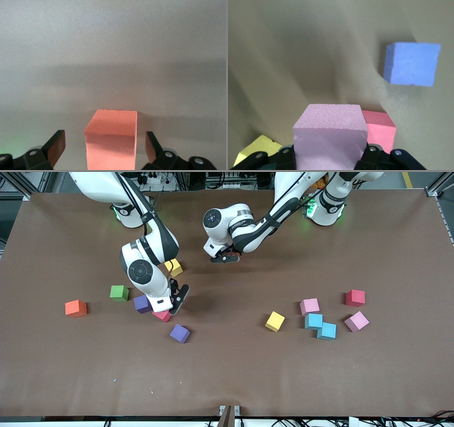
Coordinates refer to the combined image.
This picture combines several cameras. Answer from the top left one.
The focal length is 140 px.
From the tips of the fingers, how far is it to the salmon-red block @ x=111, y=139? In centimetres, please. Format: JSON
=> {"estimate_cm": 1.4}
